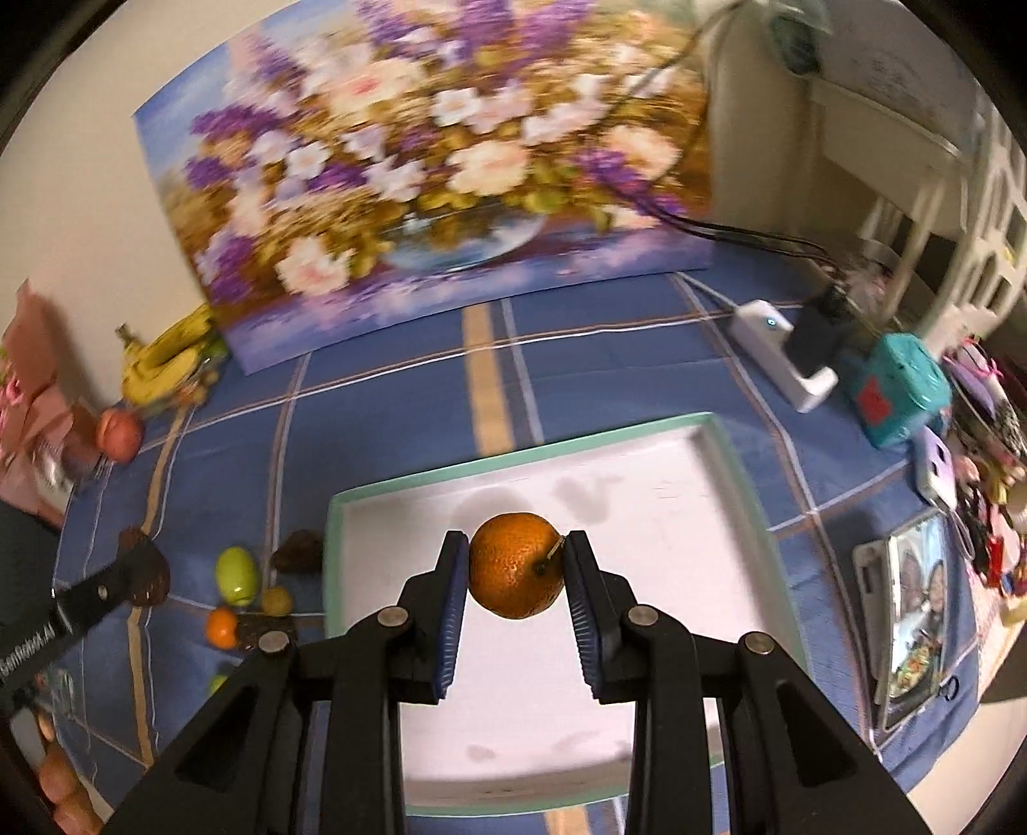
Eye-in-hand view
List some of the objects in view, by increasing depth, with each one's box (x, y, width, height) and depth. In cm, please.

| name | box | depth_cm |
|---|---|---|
| green fruit | [215, 547, 46, 59] | 24.3 |
| white tray | [324, 414, 482, 401] | 25.9 |
| white power strip | [729, 300, 109, 114] | 30.2 |

